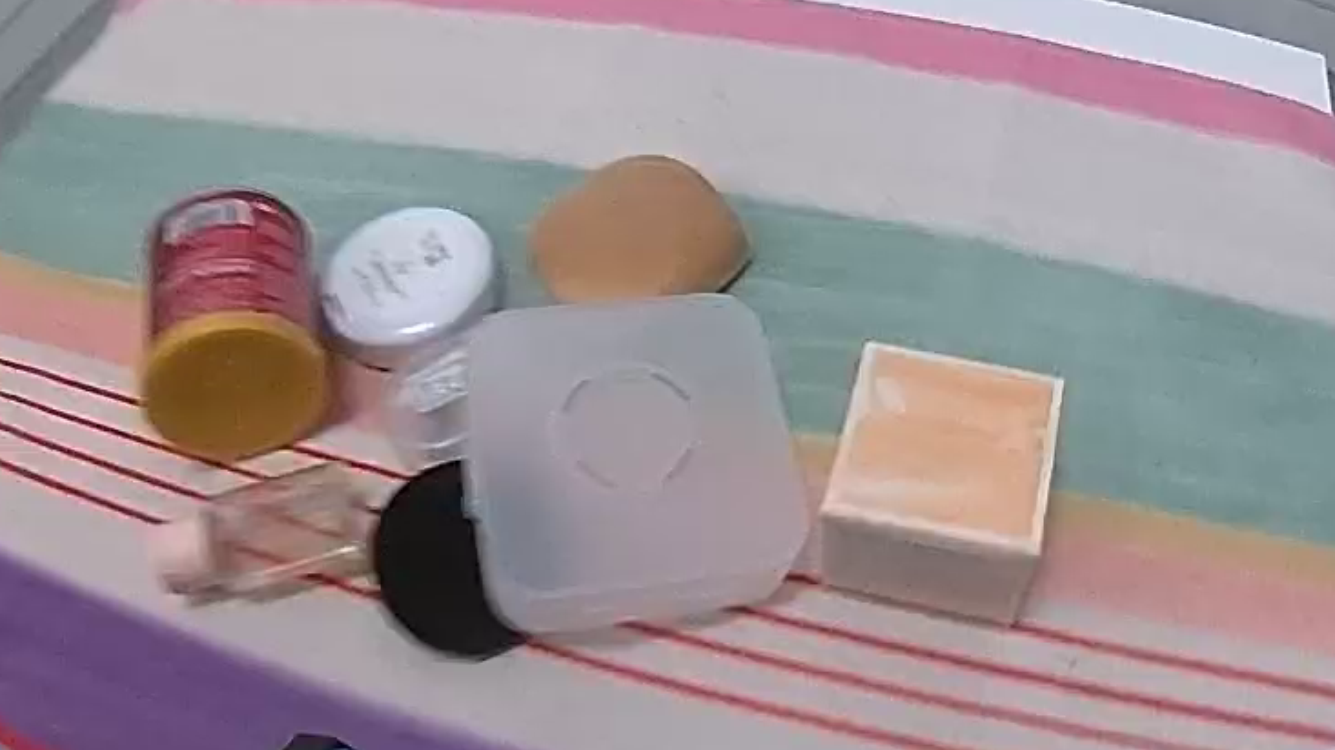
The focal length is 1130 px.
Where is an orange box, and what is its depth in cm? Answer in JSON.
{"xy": [933, 508], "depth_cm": 25.5}
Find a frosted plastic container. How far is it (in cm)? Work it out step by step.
Location: (631, 476)
Edges: (467, 480), (789, 441)
Size in pixels = sqrt((789 - 467)^2 + (480 - 441)^2) = 324 px
Physical size ≈ 8.1 cm
Depth = focal length * physical size / size in pixels = 1130 * 8.1 / 324 = 28.2 cm
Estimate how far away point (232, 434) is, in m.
0.300
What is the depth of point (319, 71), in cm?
40.8
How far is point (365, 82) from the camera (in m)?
0.403
